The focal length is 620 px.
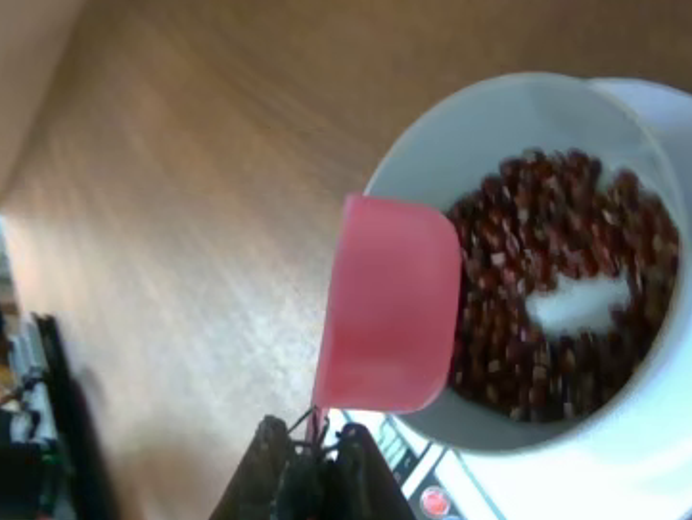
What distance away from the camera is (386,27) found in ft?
1.257

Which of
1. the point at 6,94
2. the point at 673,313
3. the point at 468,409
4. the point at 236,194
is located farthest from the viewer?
the point at 6,94

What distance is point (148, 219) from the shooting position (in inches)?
21.80

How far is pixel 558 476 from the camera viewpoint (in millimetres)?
228

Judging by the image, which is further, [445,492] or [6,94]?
[6,94]

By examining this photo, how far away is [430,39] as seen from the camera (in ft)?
1.161

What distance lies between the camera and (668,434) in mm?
195

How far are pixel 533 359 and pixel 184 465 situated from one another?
0.300 metres

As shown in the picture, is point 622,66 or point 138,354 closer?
point 622,66

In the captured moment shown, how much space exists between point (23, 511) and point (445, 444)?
427mm

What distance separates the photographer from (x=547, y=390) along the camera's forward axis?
0.211 metres

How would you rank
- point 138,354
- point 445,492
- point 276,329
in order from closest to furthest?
point 445,492 → point 276,329 → point 138,354

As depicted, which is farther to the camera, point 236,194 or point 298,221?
point 236,194

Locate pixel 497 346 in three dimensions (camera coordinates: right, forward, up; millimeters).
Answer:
(54, 227, -31)

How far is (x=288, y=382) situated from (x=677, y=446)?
8.96 inches

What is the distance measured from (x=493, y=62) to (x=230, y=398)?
263 millimetres

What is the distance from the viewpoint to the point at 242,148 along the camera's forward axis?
46.9 cm

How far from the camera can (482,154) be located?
0.781 feet

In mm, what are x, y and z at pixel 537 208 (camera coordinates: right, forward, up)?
(69, 228, 19)

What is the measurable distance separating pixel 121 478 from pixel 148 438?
4.7 cm

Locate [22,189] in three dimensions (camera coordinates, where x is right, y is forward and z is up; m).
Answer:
(-0.457, 0.857, 0.100)

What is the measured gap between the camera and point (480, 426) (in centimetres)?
20.8

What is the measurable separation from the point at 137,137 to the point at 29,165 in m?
0.332
